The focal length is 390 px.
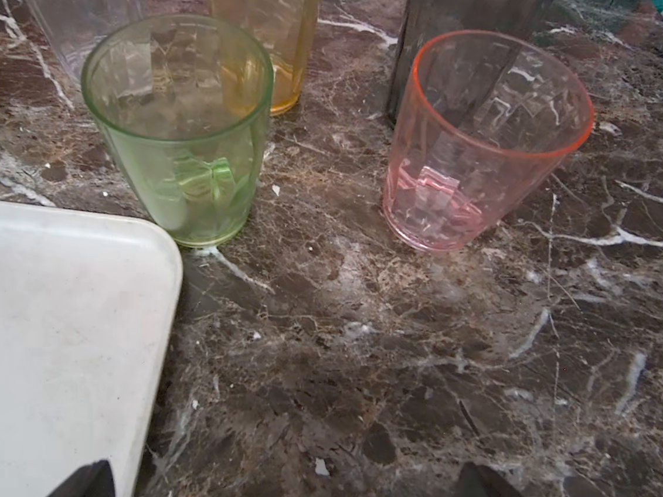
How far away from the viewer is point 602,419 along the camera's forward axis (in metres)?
0.223

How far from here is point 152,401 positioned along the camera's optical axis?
0.572 feet

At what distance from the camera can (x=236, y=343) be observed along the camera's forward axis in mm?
206

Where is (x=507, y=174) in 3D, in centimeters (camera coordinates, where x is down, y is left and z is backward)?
(-3.0, -7.5, -18.6)

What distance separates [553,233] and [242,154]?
216mm

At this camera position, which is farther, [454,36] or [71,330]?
[454,36]

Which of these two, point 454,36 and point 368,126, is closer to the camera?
point 454,36

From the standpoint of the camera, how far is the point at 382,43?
367 millimetres

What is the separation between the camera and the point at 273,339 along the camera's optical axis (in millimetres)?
211

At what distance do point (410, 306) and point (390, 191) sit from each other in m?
0.064

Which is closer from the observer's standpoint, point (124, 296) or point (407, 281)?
point (124, 296)

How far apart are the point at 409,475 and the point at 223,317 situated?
117mm

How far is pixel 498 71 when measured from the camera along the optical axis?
23.1 cm

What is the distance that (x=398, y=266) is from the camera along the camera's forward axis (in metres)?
0.249

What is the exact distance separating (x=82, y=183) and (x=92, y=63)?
0.100 m

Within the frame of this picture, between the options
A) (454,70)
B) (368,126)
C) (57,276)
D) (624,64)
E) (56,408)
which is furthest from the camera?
(624,64)

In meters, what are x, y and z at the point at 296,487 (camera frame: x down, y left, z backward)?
(0.103, 0.017, -0.178)

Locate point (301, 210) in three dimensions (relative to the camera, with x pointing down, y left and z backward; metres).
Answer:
(-0.023, 0.021, -0.258)

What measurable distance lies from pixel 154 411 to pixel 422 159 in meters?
0.174

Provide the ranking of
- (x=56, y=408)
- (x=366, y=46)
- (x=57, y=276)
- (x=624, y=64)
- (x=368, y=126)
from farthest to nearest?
(x=624, y=64) → (x=366, y=46) → (x=368, y=126) → (x=57, y=276) → (x=56, y=408)

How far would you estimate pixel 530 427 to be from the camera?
0.213m

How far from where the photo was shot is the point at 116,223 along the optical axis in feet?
0.703

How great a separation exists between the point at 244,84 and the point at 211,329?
12.3 cm
